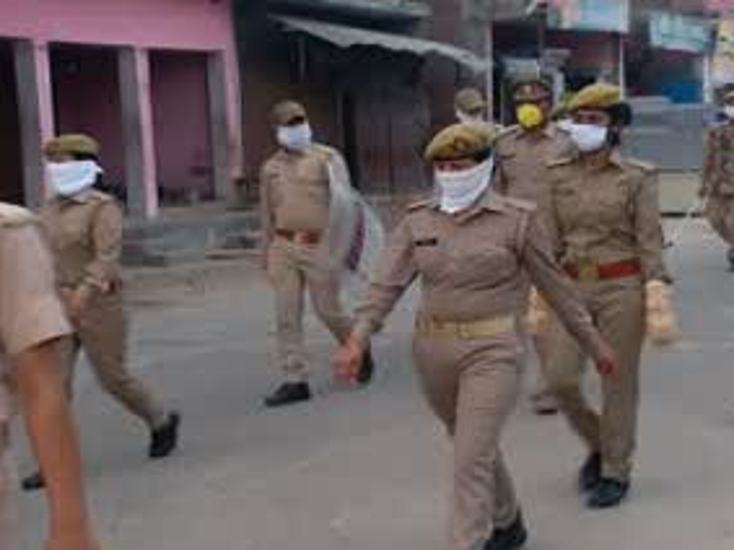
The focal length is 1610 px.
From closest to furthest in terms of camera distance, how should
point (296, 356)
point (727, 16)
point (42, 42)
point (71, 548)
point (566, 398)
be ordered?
point (71, 548) < point (566, 398) < point (296, 356) < point (42, 42) < point (727, 16)

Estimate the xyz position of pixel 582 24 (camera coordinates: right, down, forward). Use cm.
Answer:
(385, -447, 2859)

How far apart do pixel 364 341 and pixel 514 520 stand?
979 millimetres

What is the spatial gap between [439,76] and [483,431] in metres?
21.1

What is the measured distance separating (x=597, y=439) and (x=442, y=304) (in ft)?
5.49

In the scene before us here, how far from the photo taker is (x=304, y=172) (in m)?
9.44

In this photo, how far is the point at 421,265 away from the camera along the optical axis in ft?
17.6

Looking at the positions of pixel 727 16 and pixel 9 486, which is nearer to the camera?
pixel 9 486

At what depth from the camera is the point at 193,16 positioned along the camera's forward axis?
840 inches

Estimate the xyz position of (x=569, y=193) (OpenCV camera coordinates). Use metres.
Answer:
(0.85, -0.35, 6.76)

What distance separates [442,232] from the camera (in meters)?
5.33

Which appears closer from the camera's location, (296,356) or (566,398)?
(566,398)

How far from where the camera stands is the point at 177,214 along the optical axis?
67.4 ft

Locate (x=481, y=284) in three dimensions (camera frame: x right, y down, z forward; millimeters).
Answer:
(372, 29, 5235)

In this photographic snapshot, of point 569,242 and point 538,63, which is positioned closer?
point 569,242

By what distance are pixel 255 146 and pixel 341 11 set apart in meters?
2.39

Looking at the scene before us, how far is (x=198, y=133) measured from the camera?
23.2m

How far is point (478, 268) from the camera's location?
5.23 m

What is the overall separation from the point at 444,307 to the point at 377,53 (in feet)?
60.5

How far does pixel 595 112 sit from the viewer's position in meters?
6.70

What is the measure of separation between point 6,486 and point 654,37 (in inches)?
1209

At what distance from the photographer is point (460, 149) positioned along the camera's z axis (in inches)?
208

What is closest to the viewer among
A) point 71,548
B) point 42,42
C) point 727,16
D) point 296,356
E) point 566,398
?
point 71,548
